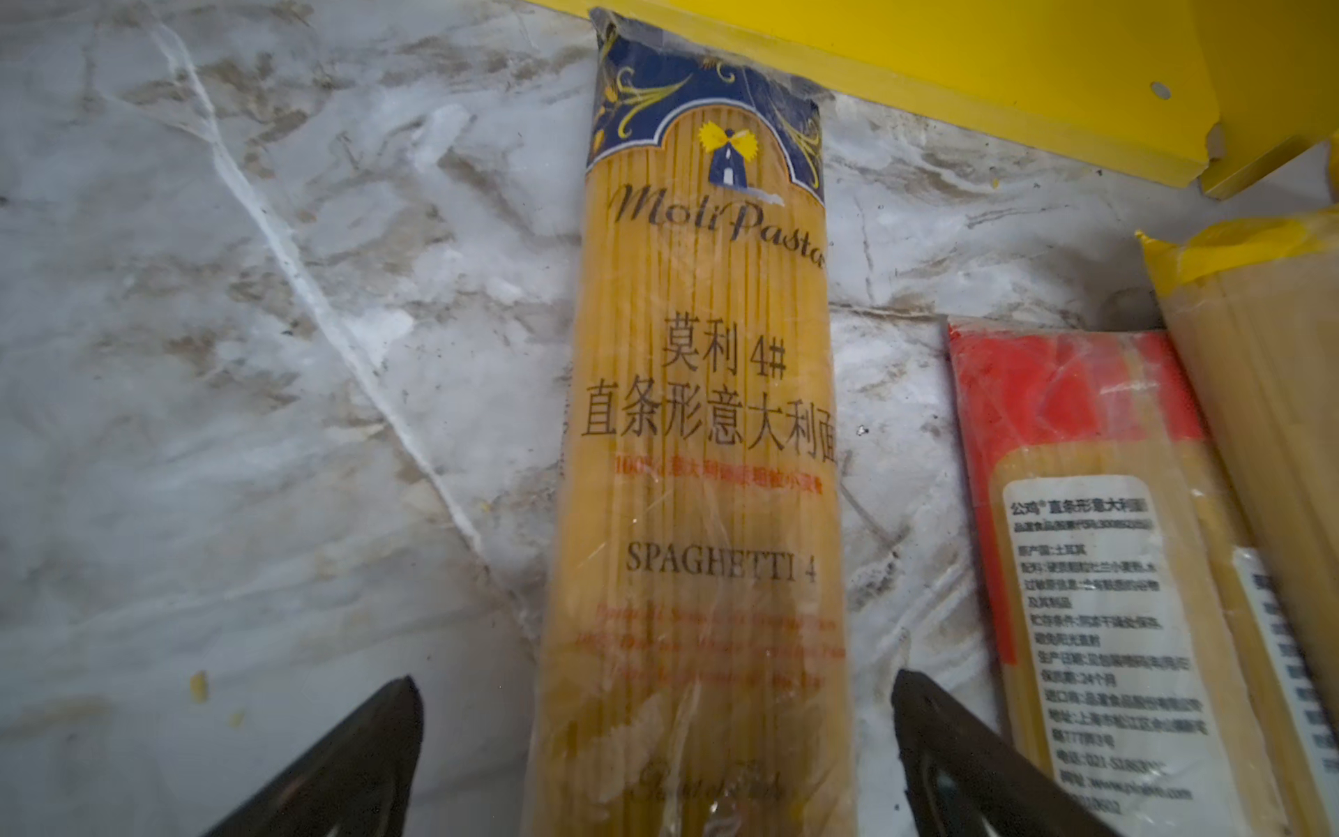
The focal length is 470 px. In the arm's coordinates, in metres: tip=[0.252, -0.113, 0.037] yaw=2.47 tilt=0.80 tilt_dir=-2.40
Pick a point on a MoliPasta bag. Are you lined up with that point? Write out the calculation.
MoliPasta bag: pixel (694, 702)
Spot straight below the gripper: (652, 706)
Offset right in the image ≈ 0.009 m
Offset up in the image ≈ 0.000 m
Image right, in the arm's axes = (cos(yaw), sin(yaw)) = (cos(2.47), sin(2.47)) = (-0.783, 0.622)
Image up, in the arm's axes = (-sin(yaw), cos(yaw)) = (-0.622, -0.783)
Move = offset right × image right + offset up × image up = 0.009 × (-0.783, 0.622) + 0.000 × (-0.622, -0.783) = (-0.007, 0.006) m
Goal = tip + move = (0.252, -0.113) + (-0.007, 0.006) = (0.245, -0.107) m
Distance to move = √((-0.007)² + 0.006²) = 0.009 m
Lined up (within 0.02 m)? 0.009 < 0.02, so yes
